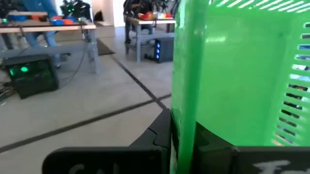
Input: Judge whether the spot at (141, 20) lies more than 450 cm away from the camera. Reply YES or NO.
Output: NO
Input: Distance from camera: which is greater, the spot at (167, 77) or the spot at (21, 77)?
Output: The spot at (167, 77)
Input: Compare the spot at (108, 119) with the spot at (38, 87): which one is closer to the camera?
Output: The spot at (108, 119)
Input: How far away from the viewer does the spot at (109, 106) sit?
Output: ~209 cm
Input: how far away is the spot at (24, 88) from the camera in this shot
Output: ~211 cm
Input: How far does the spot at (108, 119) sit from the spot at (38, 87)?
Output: ~121 cm
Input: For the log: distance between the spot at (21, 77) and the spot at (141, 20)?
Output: ~216 cm
